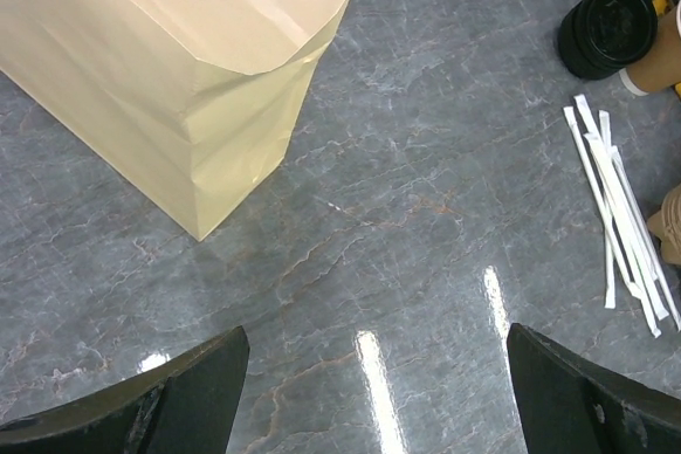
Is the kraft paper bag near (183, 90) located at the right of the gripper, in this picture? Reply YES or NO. NO
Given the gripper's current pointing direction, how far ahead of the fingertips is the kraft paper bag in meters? 0.062 metres
